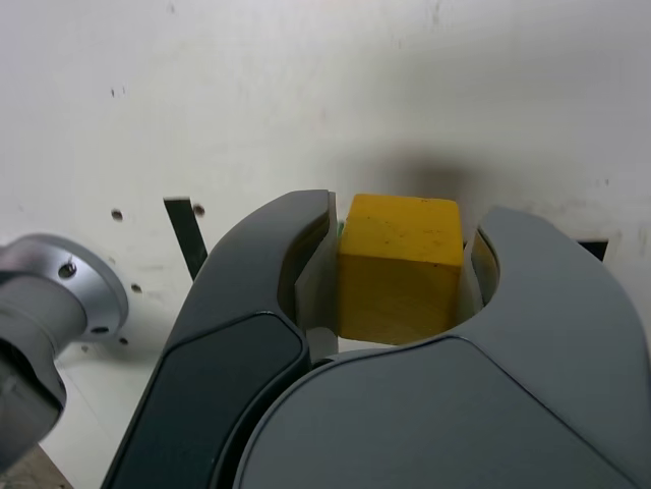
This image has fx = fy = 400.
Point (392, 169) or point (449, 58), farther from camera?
Point (392, 169)
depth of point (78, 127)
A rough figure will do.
251 mm
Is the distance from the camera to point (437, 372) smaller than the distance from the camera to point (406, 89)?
Yes
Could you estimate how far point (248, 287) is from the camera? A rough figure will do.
83 mm
